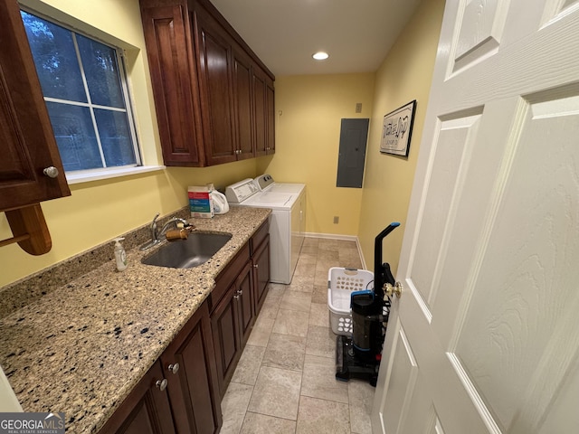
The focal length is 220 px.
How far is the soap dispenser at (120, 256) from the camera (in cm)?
107.2
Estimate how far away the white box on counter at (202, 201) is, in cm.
175.5
